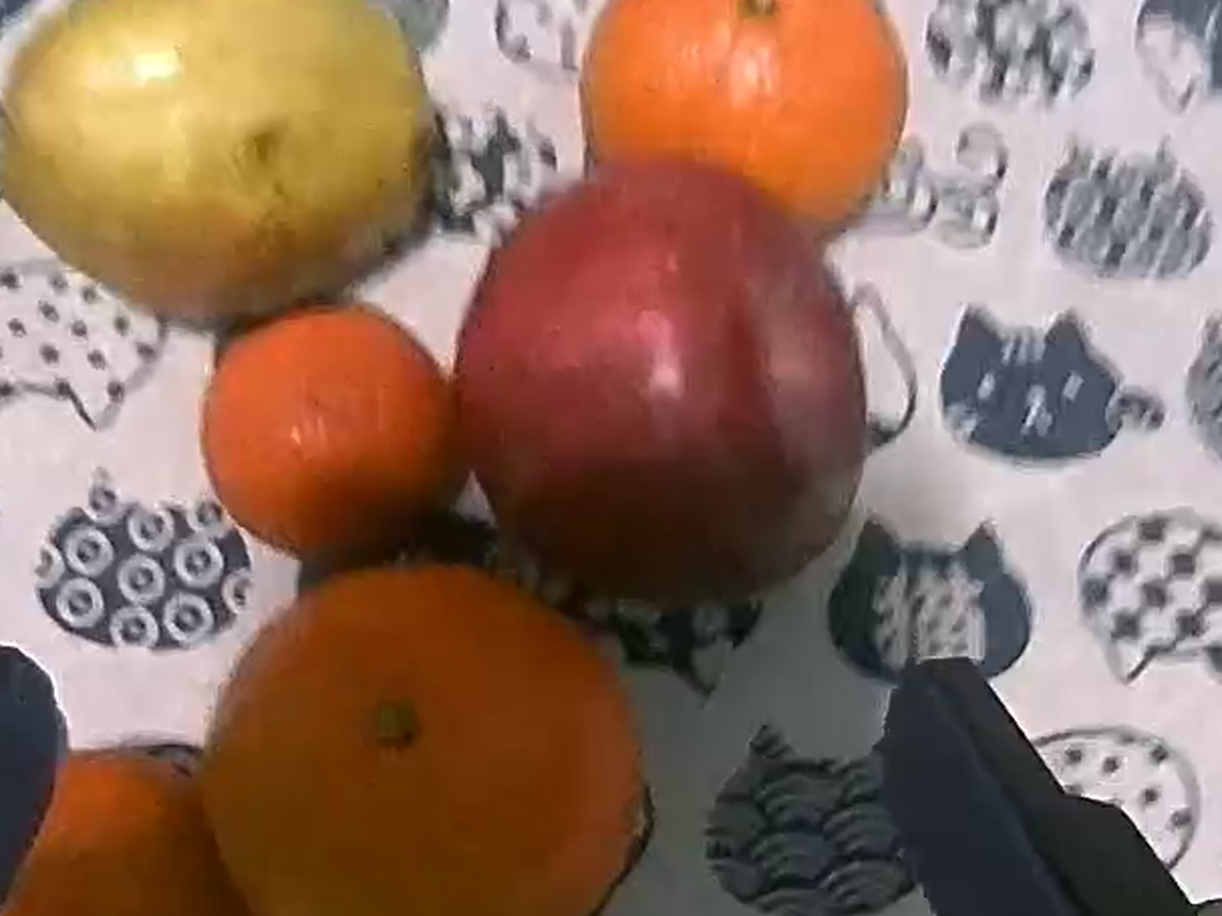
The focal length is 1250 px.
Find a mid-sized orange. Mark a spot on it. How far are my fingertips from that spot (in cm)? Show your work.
Where the fingertips would meet: at (474, 691), depth ≈ 12.9 cm
Mid-sized orange: at (745, 75), depth ≈ 20.9 cm
Forward = object depth - fingertip depth = 20.9 - 12.9 = 8.0 cm
Right of the fingertips ≈ 4.8 cm
Down from the fingertips ≈ -8.4 cm
Total distance = √(forward² + right² + down²) = √(8.0² + 4.8² + (-8.4)²) = 12.6 cm
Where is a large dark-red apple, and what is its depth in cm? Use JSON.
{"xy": [665, 381], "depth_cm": 17.5}
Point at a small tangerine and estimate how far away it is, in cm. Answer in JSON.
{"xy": [329, 431], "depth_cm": 19.9}
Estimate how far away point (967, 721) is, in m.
0.097
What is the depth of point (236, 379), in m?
0.205
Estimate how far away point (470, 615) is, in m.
0.176
